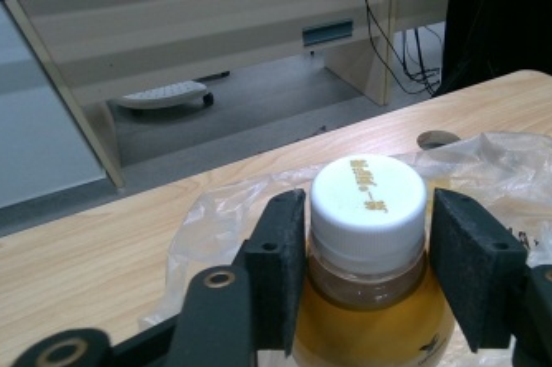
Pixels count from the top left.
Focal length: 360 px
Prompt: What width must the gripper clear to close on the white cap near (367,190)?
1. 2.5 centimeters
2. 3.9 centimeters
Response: 1. 2.5 centimeters

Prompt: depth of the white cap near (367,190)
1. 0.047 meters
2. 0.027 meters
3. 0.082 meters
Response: 3. 0.082 meters

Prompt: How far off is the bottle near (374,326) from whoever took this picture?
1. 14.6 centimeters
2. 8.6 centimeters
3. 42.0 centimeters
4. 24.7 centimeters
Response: 2. 8.6 centimeters

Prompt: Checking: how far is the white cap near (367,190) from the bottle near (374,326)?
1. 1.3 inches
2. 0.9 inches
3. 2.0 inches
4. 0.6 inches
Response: 1. 1.3 inches

